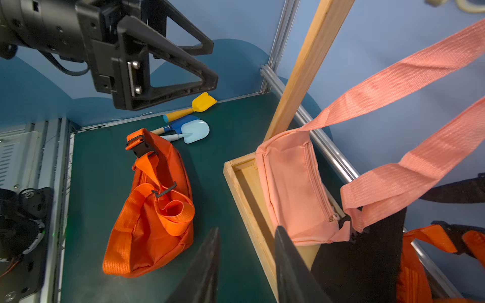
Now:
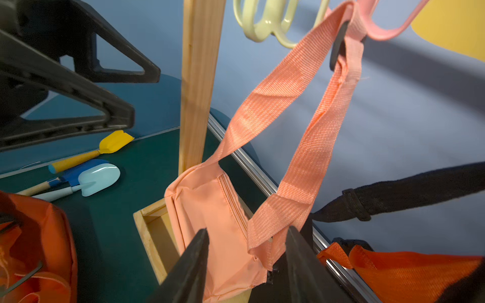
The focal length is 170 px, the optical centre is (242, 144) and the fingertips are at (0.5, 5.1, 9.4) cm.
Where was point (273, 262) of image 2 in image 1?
[365, 225]
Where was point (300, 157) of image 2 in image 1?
[451, 131]
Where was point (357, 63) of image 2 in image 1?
out of view
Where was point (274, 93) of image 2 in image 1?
[429, 64]
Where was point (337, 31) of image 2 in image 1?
out of view
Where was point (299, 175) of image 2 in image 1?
[438, 148]
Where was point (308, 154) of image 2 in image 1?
[464, 128]
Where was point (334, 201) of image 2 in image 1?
[460, 183]
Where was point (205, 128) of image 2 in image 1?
[301, 97]
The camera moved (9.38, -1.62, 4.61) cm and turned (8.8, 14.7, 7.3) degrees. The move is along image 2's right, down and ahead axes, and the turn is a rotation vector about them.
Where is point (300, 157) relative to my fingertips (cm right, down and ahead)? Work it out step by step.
In image 1: (451, 131)
Lens distortion: small
Corrected for the turn = (451, 131) rotated by (-8.8, -14.7, -7.3) degrees = (364, 139)
Shift in x = 364 - 300 = 64 px
Pixels from centre = 364 - 242 = 122 px
Depth = (focal length * move right - pixels from centre * move ahead) / shift = (170 * 9.38 - 122 * 4.61) / 64 = (1594.6 - 562.42) / 64 = 1032.18 / 64 = 16.1 cm
Right of the camera = (x - centre x) * depth / focal length = (300 - 242) * 16.1 / 170 = 5.5 cm
Down from the camera = (y - centre y) * depth / focal length = (157 - 144) * 16.1 / 170 = 1.2 cm
Offset = (right, down, depth) - fingertips = (5.5, 1.2, 16.1) - (0.5, 5.1, 9.4) = (5.0, -3.9, 6.7) cm
Between the fingers? no
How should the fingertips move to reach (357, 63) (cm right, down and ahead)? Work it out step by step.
In image 1: out of view, so can't triangulate
Depth by eye ≈ 12.2 cm
Right of the camera ≈ 8.3 cm
Down from the camera ≈ -5.4 cm
Offset = (right, down, depth) - fingertips = (8.3, -5.4, 12.2) - (0.5, 5.1, 9.4) = (7.8, -10.5, 2.8) cm
Between the fingers? no
